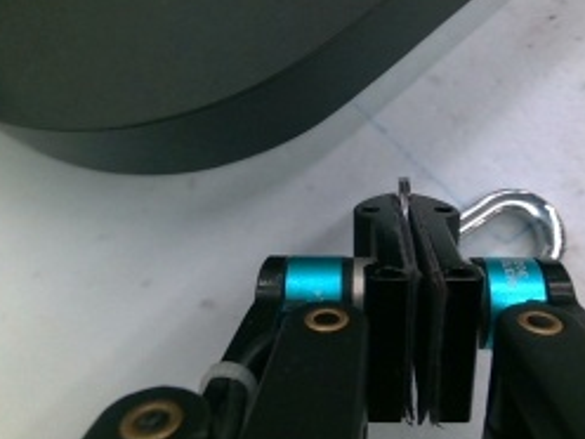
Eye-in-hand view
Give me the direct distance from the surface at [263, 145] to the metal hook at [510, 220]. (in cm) 6.4 cm
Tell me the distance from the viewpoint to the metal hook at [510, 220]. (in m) 0.120 m
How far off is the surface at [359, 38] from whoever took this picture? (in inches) 4.4 in
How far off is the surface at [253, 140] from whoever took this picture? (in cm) 12.7 cm
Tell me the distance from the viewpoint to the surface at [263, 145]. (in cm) 13.2 cm
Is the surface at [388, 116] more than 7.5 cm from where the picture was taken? yep
